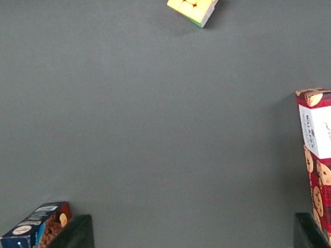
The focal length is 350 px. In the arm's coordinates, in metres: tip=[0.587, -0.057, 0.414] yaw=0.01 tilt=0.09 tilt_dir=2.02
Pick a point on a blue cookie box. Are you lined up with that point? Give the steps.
Blue cookie box: pixel (35, 231)
Going straight down, the gripper lands at: (216, 114)
Error right in the picture ≈ -0.265 m
Error up in the picture ≈ -0.162 m
Picture right, in the arm's axes = (cos(yaw), sin(yaw)) = (cos(0.01), sin(0.01)) = (1.000, 0.010)
Picture up, in the arm's axes = (-sin(yaw), cos(yaw)) = (-0.010, 1.000)
Move = error right × picture right + error up × picture up = -0.265 × (1.000, 0.010) + (-0.162) × (-0.010, 1.000) = (-0.263, -0.165) m
New position = tip + move = (0.587, -0.057) + (-0.263, -0.165) = (0.324, -0.222) m
Length of the move = √((-0.263)² + (-0.165)²) = 0.310 m
Lined up (within 0.02 m)? 0.310 ≥ 0.02, so no
